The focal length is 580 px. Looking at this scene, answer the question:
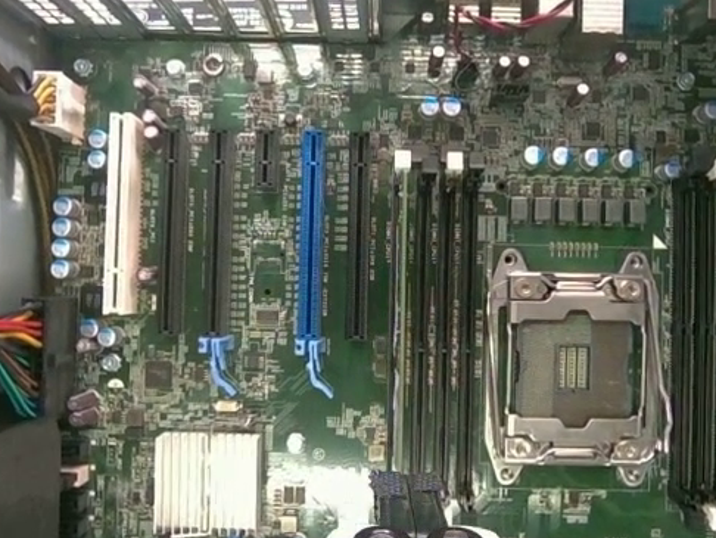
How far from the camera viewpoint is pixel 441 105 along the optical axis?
0.840ft

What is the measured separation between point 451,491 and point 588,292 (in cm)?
10.6

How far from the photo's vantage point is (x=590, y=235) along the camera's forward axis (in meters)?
0.26

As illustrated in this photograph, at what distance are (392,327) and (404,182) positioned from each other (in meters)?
0.06

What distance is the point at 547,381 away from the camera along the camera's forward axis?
253mm

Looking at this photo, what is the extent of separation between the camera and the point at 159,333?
0.26m

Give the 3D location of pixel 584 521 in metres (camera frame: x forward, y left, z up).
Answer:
(0.253, -0.101, -0.113)

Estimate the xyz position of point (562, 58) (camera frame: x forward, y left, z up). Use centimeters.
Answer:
(26.1, -9.3, 9.6)

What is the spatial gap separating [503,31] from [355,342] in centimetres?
15.4

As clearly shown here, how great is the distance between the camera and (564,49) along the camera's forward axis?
257 mm

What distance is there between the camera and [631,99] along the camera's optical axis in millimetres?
259

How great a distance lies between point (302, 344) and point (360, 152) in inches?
3.41

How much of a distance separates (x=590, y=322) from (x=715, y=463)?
0.09 m

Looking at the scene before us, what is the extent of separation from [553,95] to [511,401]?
139 mm

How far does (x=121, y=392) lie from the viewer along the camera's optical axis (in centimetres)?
26.2

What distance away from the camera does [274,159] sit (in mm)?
256

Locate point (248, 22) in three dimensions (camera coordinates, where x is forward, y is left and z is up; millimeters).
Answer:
(250, 47, 106)

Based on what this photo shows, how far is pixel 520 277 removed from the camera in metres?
0.25
